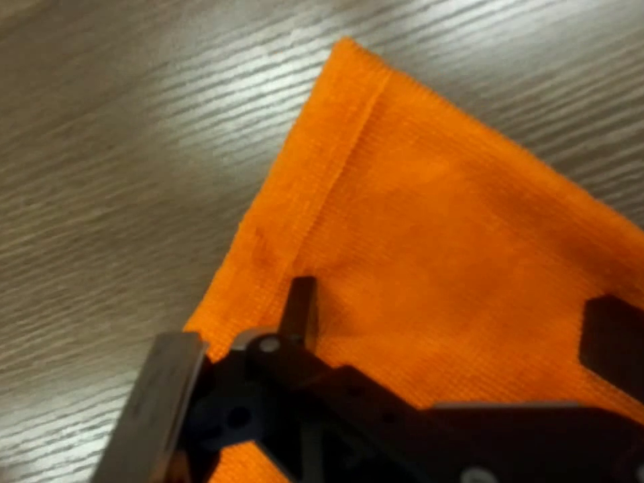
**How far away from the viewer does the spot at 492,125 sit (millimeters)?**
149 mm

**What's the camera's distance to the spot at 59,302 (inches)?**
7.8 in

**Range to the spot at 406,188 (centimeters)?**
15.2 cm

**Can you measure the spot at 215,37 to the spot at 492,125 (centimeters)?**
9.7 cm

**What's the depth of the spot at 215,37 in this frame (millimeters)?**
171 mm

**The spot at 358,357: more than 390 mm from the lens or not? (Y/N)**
N

